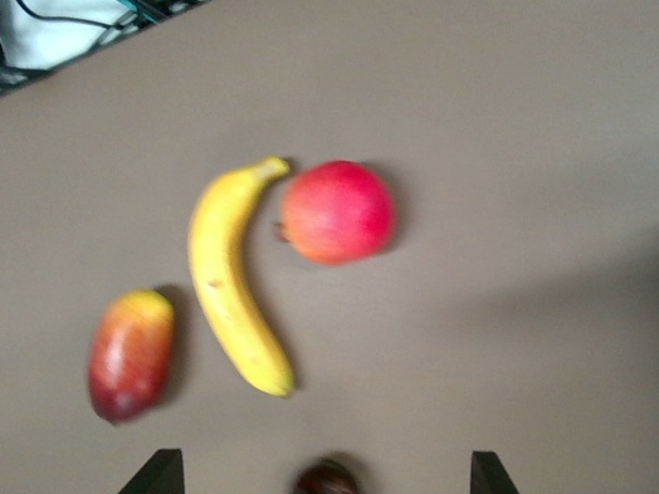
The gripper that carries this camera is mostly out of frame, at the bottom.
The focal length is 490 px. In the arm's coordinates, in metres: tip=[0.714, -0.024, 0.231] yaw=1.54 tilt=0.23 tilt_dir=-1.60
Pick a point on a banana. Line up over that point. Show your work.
Banana: at (234, 280)
Where the gripper would land: (411, 344)
Offset right in the image ~ -0.135 m
Offset up in the image ~ 0.053 m
Image right, in the arm's axes = (cos(yaw), sin(yaw)) = (cos(1.54), sin(1.54)) = (0.031, 1.000)
Image up, in the arm's axes = (-sin(yaw), cos(yaw)) = (-1.000, 0.031)
Move = offset right * image right + offset up * image up = -0.135 * (0.031, 1.000) + 0.053 * (-1.000, 0.031) = (-0.057, -0.133) m
Target = tip + move = (0.714, -0.024) + (-0.057, -0.133) = (0.657, -0.157) m
Length of the move = sqrt((-0.057)**2 + (-0.133)**2) = 0.145 m
Lined up already (within 0.02 m)? 0.145 >= 0.02, so no
